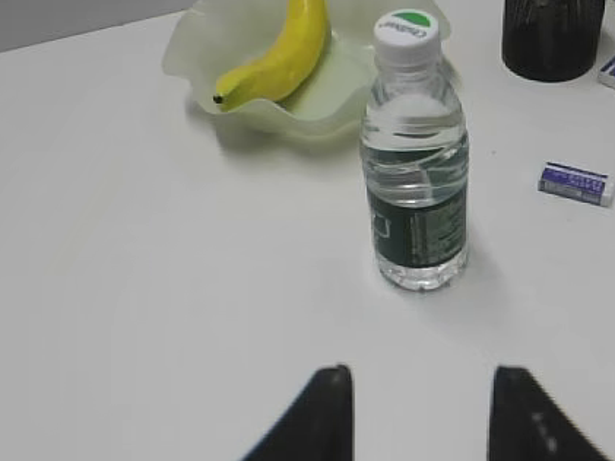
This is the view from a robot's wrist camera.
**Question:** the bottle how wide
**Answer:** 5.8 centimetres wide.

